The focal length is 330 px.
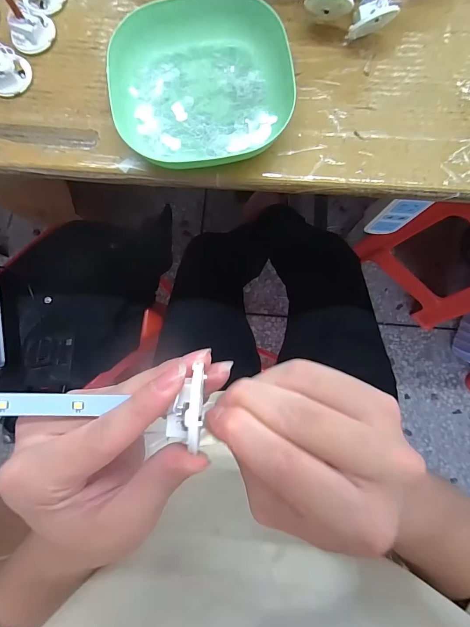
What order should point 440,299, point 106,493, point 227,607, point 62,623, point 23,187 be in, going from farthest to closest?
point 23,187 > point 440,299 > point 227,607 > point 62,623 > point 106,493

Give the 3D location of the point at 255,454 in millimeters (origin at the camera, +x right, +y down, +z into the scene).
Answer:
(8, 55, 130)

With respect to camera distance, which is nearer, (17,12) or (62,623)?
(62,623)

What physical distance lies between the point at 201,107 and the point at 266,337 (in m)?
0.81

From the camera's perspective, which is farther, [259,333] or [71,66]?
[259,333]

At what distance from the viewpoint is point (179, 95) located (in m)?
0.28

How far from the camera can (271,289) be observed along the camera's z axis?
3.446ft

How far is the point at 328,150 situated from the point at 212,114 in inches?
4.02

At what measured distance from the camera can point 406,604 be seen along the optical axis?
232 millimetres

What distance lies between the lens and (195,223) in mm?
1092

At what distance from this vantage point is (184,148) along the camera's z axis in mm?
278

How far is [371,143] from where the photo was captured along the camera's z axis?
27.8 cm

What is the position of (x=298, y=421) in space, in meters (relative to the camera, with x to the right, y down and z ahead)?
(0.025, 0.043, 0.133)

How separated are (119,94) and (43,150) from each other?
8.1 cm

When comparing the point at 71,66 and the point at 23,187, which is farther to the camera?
the point at 23,187

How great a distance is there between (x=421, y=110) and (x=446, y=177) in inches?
2.47

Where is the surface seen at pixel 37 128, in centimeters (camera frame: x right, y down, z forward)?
(-17.1, -15.9, 28.7)

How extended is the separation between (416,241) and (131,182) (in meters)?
0.97

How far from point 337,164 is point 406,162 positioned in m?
0.06

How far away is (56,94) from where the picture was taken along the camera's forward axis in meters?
0.29

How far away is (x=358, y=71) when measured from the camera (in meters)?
0.28

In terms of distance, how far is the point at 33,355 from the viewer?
48.4 cm

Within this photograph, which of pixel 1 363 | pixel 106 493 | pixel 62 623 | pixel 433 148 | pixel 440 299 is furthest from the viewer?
pixel 440 299
